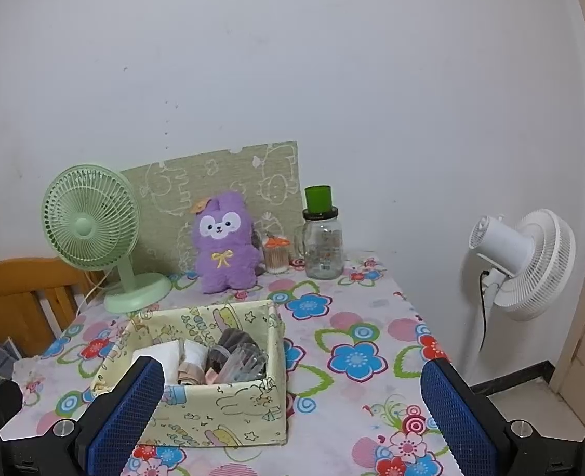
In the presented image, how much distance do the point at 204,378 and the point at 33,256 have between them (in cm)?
79.6

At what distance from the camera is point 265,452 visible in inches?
10.93

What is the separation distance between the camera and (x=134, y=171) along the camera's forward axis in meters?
0.706

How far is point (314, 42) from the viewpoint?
644 mm

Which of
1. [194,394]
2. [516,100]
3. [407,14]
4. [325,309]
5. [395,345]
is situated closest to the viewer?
[194,394]

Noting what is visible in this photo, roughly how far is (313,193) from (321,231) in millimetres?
76

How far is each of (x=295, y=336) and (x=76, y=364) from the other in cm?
39.3

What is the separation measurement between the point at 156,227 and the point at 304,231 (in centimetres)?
37.6

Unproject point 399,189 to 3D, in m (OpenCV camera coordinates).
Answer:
(0.264, -0.123, 0.757)

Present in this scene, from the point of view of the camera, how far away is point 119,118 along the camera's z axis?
0.663m

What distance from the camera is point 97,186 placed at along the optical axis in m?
0.501

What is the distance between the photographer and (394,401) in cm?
32.5

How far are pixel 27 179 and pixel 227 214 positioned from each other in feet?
2.055

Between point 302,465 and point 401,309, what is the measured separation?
32.7 centimetres

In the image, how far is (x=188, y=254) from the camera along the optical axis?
0.776 m

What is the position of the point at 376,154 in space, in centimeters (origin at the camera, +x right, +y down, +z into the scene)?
(19.8, -20.1, 73.0)

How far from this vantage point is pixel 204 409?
0.850 feet

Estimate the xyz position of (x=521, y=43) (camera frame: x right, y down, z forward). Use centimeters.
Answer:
(67.3, -60.1, 63.7)

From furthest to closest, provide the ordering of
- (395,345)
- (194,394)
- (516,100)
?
(516,100), (395,345), (194,394)

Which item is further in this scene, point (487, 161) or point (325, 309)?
point (487, 161)

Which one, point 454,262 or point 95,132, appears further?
point 454,262

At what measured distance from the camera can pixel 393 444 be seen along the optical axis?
0.875ft

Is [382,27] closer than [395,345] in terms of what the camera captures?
No
